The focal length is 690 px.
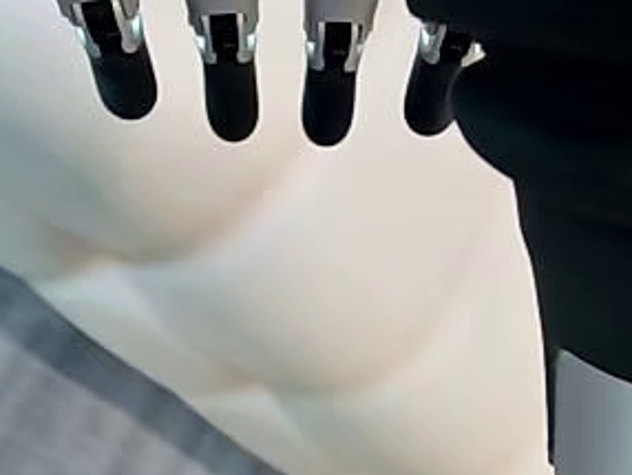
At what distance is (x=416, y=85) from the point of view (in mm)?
157

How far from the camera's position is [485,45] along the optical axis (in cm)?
6.7

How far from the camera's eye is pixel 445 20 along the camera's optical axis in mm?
69

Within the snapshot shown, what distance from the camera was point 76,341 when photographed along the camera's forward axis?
701 millimetres

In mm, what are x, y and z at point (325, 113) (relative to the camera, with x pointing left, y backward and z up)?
(-2, -176, 31)

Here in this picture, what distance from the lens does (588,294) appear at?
0.07 meters

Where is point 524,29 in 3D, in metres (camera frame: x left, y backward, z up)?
(-0.018, -0.061, 0.018)

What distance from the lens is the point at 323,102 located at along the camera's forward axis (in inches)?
6.80

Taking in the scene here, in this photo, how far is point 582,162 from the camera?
6.2cm

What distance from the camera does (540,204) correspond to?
7.1 centimetres

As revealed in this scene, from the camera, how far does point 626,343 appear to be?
0.07m
